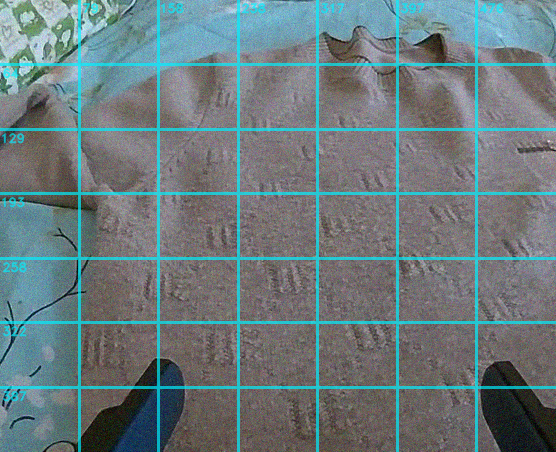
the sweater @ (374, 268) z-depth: 8.4 in
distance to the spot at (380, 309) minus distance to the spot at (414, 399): 1.4 in
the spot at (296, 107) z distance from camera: 13.1 in
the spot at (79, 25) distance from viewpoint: 18.2 in
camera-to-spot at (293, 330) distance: 7.4 in
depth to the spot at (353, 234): 9.1 in
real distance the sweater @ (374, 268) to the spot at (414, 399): 2.9 in
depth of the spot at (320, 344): 7.2 in
